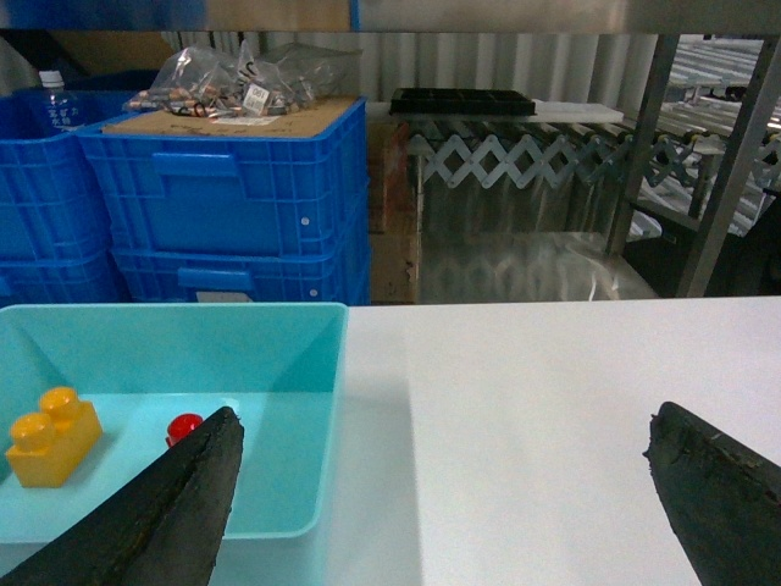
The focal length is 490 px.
Which direction, left or right, aligns the end effector with the yellow brick at (53, 438)? Answer in a sentence.
Answer:
For the yellow brick at (53, 438), it's left.
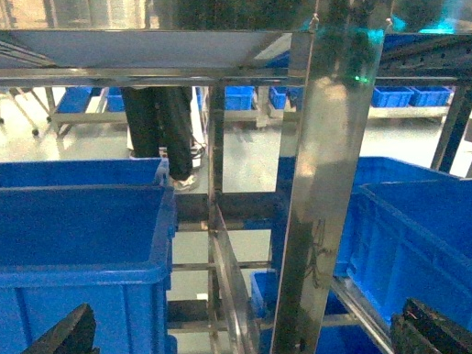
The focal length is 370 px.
Which direction, left or right, aligns the end effector with the blue box at (425, 242)? Answer in a sentence.
Answer:
For the blue box at (425, 242), it's right.
